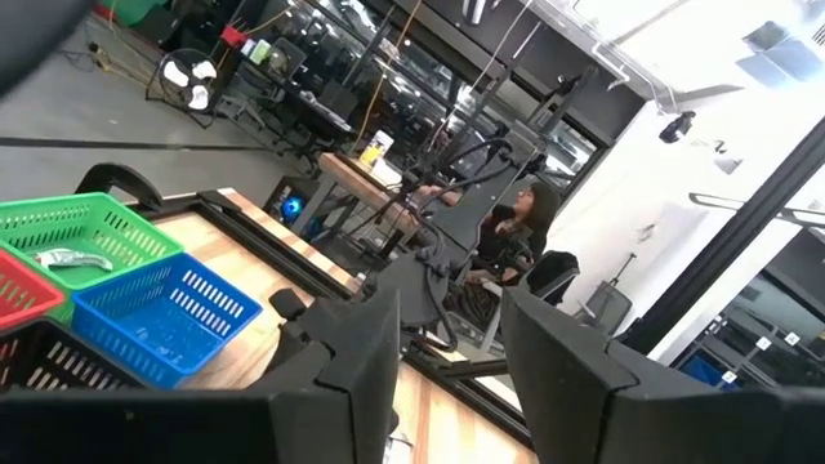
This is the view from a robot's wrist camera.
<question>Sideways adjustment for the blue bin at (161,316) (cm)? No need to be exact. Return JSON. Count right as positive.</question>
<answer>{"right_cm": -28}</answer>
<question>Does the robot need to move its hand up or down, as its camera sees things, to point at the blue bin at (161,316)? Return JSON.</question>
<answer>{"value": "down"}</answer>
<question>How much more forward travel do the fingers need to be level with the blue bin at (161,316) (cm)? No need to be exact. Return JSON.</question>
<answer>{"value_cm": 29}</answer>
